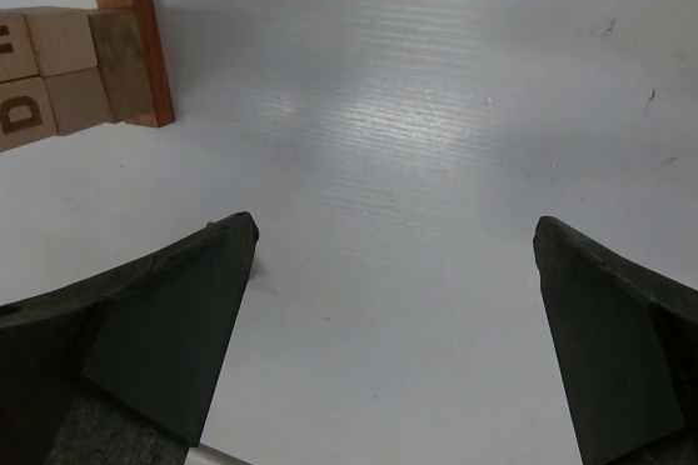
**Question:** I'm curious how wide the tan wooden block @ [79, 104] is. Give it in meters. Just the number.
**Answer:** 0.027

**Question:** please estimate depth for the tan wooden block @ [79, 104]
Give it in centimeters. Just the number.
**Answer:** 25.4

